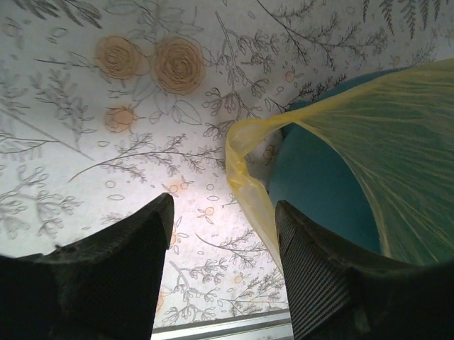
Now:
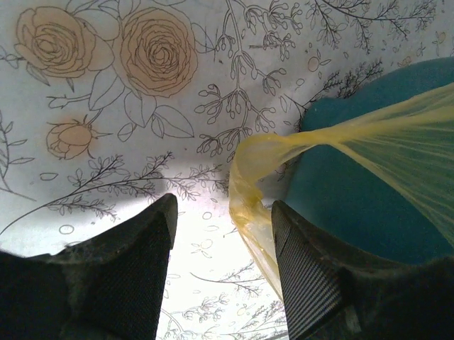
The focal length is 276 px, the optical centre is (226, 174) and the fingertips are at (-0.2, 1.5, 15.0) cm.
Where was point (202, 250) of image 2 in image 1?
[206, 216]
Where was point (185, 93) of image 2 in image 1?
[196, 93]
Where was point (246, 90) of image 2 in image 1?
[239, 93]
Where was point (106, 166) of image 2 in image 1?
[140, 140]
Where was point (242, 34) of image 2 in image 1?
[235, 54]
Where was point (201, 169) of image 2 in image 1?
[206, 149]
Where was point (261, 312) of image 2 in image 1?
[256, 284]
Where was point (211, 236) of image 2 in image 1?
[213, 205]
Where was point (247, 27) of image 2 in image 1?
[239, 50]
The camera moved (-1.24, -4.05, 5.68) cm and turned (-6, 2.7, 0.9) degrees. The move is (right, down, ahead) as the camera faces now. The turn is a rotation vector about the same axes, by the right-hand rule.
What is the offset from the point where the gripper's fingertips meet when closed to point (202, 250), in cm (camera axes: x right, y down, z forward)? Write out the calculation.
Same point in image 1: (206, 216)
Lens distortion: small
Corrected for the turn = (206, 216) rotated by (6, -2.7, -0.9) degrees = (194, 187)
Parallax in y = 187 - 250 = -63 px
Pixels from centre = 187 - 174 = 13 px
Depth = (focal length * move down - pixels from centre * move ahead) / parallax = (276 * (-4.05) - 13 * 5.68) / (-63) = (-1117.8 - 73.84) / (-63) = -1191.64 / (-63) = 18.9 cm
Right of the camera = (x - centre x) * depth / focal length = (202 - 226) * 18.9 / 276 = -1.6 cm
Down from the camera = (y - centre y) * depth / focal length = (250 - 174) * 18.9 / 276 = 5.2 cm
Offset = (right, down, depth) - fingertips = (-1.6, 5.2, 18.9) - (-0.2, 1.5, 15.0) = (-1.4, 3.7, 3.9) cm
If I closed now, would that point be between the fingertips? no
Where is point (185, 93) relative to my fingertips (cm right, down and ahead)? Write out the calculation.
Same point in image 1: (196, 93)
Lens distortion: small
Corrected for the turn = (196, 93) rotated by (6, -2.7, -0.9) degrees = (180, 60)
Parallax in y = 60 - 93 = -33 px
Pixels from centre = 60 - 174 = -114 px
Depth = (focal length * move down - pixels from centre * move ahead) / parallax = (276 * (-4.05) - (-114) * 5.68) / (-33) = (-1117.8 - (-647.52)) / (-33) = -470.28 / (-33) = 14.3 cm
Right of the camera = (x - centre x) * depth / focal length = (185 - 226) * 14.3 / 276 = -2.1 cm
Down from the camera = (y - centre y) * depth / focal length = (93 - 174) * 14.3 / 276 = -4.2 cm
Offset = (right, down, depth) - fingertips = (-2.1, -4.2, 14.3) - (-0.2, 1.5, 15.0) = (-1.9, -5.7, -0.7) cm
If I closed now, would that point be between the fingertips? no
